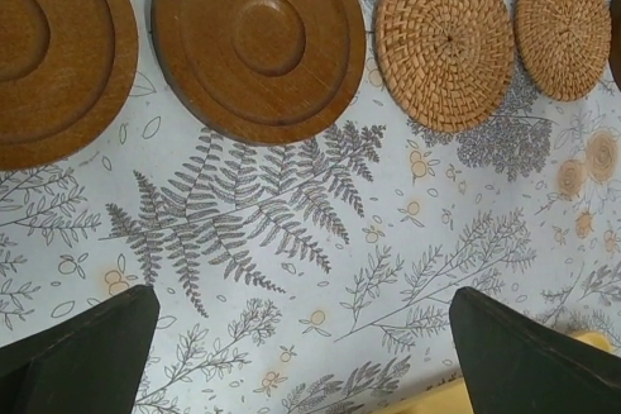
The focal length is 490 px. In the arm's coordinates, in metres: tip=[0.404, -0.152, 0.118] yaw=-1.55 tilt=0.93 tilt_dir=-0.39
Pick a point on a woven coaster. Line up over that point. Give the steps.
Woven coaster: at (444, 34)
Spot straight below the gripper: (204, 262)
Gap right in the image: about 0.143 m
Gap up in the image: about 0.129 m
Image right, in the arm's axes = (cos(yaw), sin(yaw)) = (cos(-1.55), sin(-1.55)) = (0.021, -1.000)
Image up, in the arm's axes = (-sin(yaw), cos(yaw)) = (1.000, 0.021)
Move = gap right * image right + gap up * image up = 0.143 * (0.021, -1.000) + 0.129 * (1.000, 0.021) = (0.132, -0.140) m
Goal = tip + move = (0.404, -0.152) + (0.132, -0.140) = (0.536, -0.292) m
Distance to move = sqrt(0.132^2 + (-0.140)^2) = 0.192 m
Lined up already (within 0.02 m)? 0.192 >= 0.02, so no
